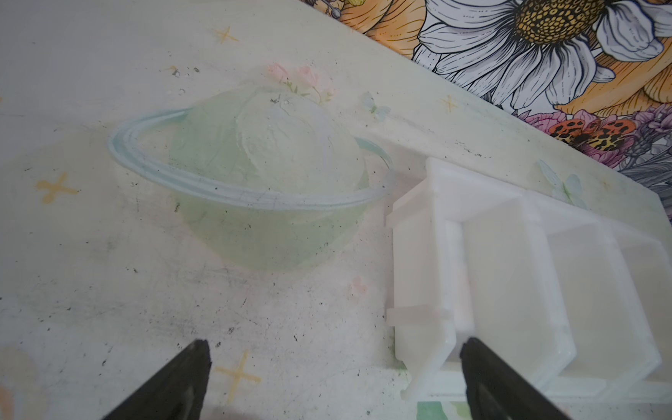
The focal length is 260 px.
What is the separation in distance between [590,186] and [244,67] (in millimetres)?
616

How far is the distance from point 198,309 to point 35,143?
0.169 meters

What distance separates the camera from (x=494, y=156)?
1.314 feet

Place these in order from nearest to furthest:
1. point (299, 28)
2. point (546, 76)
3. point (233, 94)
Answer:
point (233, 94) → point (299, 28) → point (546, 76)

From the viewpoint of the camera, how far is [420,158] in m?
0.338

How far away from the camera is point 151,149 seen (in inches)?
8.78

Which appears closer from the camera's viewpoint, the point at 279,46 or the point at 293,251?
the point at 293,251

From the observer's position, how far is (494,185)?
0.248 metres

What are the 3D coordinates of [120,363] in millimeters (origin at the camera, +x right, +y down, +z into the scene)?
(-140, 93, 169)

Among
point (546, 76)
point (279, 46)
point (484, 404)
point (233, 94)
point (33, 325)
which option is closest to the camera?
point (484, 404)

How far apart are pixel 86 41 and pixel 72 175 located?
0.423 feet

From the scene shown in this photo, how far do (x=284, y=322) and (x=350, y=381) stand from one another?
72 mm

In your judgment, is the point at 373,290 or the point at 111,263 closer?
the point at 111,263

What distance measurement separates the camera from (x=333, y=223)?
10.20 inches

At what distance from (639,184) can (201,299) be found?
2.776ft

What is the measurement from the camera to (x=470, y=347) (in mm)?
93

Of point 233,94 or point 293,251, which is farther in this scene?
point 233,94

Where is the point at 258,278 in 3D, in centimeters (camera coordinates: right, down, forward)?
(-6.5, 5.3, 21.6)

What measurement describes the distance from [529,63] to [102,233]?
580 millimetres

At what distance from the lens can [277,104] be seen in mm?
287

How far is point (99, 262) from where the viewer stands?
0.183 metres

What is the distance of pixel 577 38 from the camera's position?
0.371 meters

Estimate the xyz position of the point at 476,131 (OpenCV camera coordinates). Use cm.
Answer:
(22.3, -11.6, 40.6)
